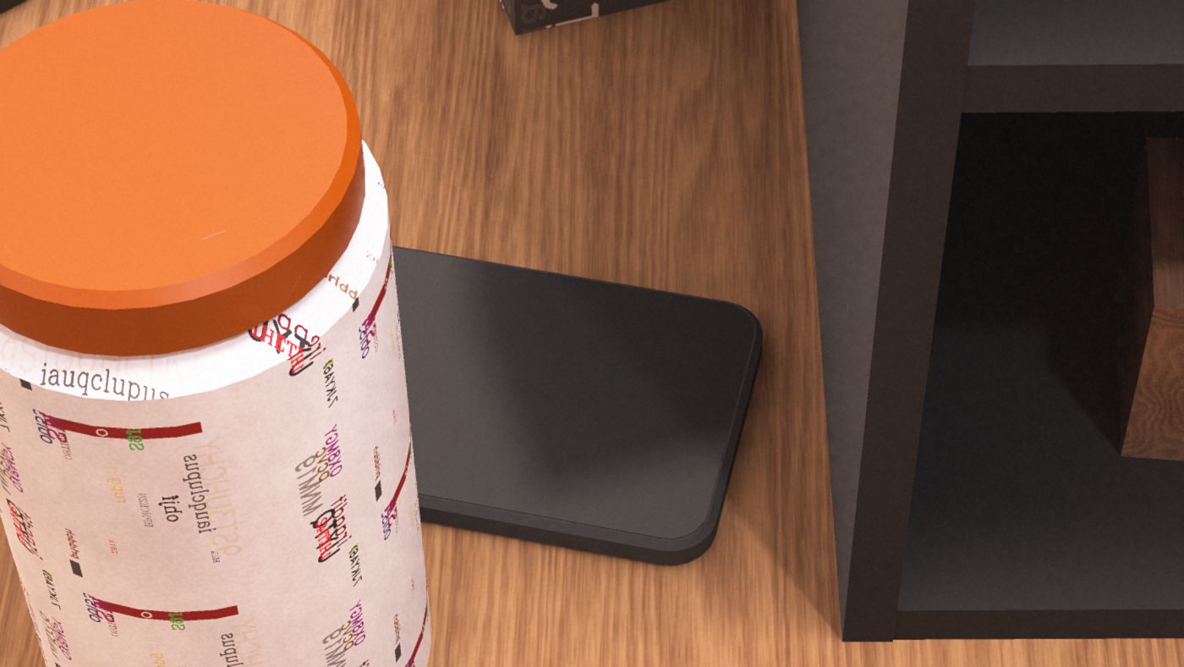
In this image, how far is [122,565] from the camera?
0.444 meters

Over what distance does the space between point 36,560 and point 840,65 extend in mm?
188

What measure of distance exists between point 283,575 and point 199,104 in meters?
0.084

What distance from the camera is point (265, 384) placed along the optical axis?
416 mm

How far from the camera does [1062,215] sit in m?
0.595

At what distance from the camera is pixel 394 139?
24.76 inches

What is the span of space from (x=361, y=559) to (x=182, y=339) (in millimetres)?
76

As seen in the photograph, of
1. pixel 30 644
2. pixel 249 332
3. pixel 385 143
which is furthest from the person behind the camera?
pixel 385 143

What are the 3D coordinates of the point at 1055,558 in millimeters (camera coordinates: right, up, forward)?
(94, -46, 533)

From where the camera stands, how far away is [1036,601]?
1.725ft

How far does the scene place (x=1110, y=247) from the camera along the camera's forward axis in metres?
0.589

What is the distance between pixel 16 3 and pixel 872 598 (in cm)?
27.9

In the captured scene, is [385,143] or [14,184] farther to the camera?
[385,143]

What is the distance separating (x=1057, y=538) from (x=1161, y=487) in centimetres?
2.6

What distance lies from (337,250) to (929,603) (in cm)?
16.7

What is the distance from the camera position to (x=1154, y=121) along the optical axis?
615 millimetres

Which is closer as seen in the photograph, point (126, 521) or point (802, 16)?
point (126, 521)

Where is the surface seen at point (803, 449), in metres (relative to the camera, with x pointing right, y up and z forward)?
(0.046, -0.025, 0.565)

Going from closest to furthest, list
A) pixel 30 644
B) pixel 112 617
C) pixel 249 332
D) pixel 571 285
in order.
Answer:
pixel 249 332 < pixel 112 617 < pixel 30 644 < pixel 571 285

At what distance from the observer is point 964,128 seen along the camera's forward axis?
614mm

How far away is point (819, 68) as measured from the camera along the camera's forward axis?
0.585 meters

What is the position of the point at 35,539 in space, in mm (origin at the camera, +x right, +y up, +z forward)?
(-96, -36, 452)
